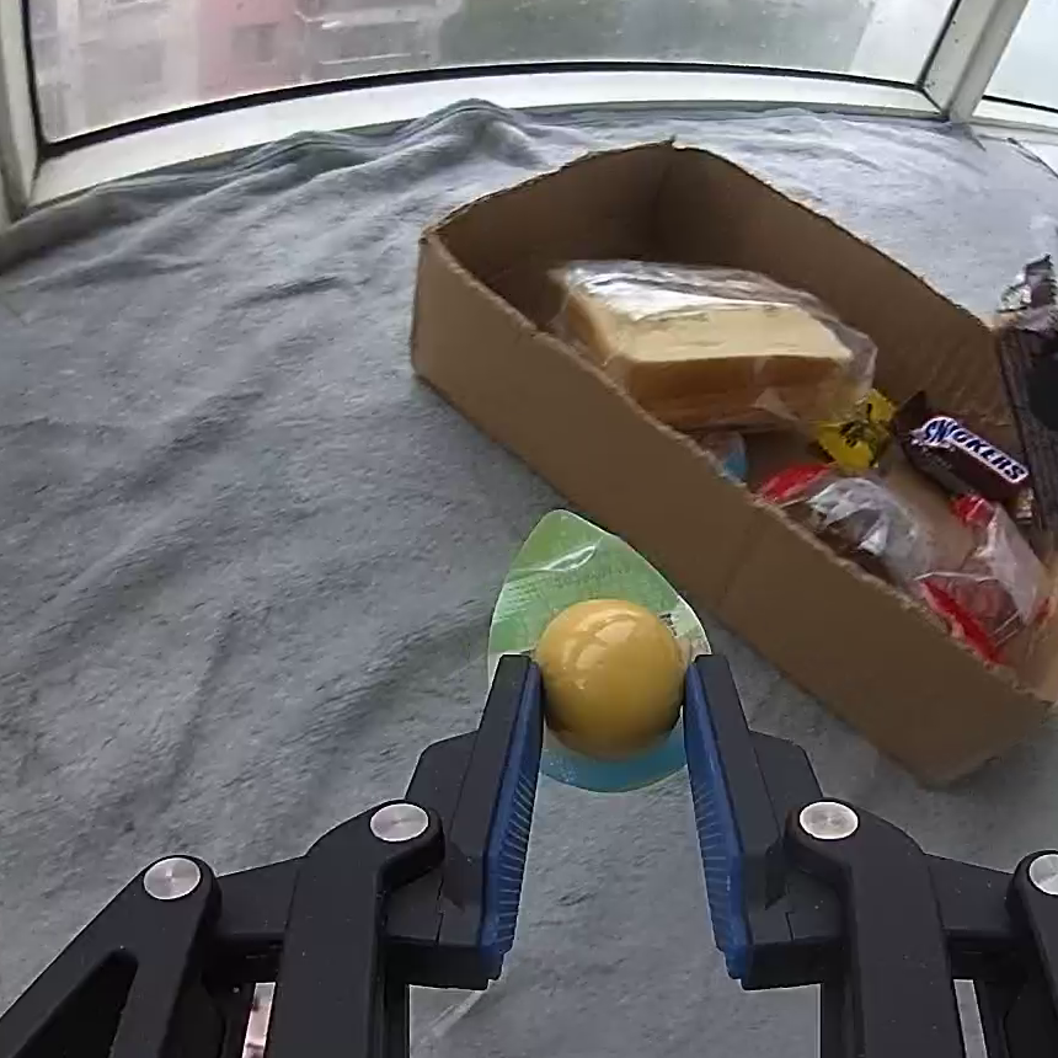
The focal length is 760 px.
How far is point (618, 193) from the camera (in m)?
0.33
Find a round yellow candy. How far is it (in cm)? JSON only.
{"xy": [610, 662], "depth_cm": 11.3}
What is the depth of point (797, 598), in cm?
20.8
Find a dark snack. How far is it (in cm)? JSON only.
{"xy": [938, 445], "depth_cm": 29.3}
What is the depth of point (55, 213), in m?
0.28
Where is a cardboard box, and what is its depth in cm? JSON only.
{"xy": [828, 623], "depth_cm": 20.5}
